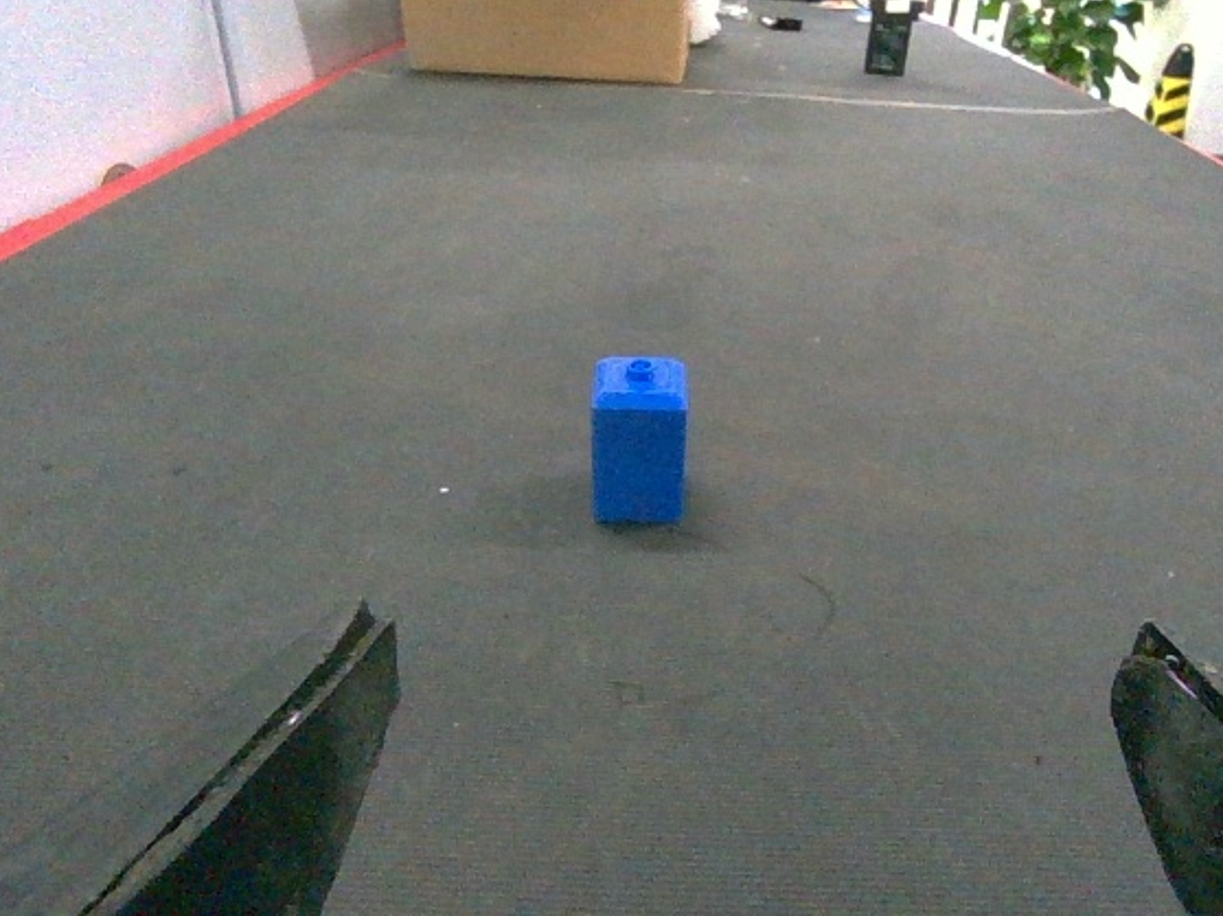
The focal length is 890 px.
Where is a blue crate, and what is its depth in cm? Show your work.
Position in the image: (638, 391)
Edge pixels: (639, 358), (639, 522)
Span in the image = 522 - 358 = 164 px
Actual span ~ 8.3 cm
Distance from the camera = focal length * actual span / span in the image = 890 * 8.3 / 164 = 45.0 cm
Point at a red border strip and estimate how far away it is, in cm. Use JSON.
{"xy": [25, 235], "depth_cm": 77.3}
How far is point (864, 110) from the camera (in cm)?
136.5
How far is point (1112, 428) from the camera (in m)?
0.563
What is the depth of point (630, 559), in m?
0.429
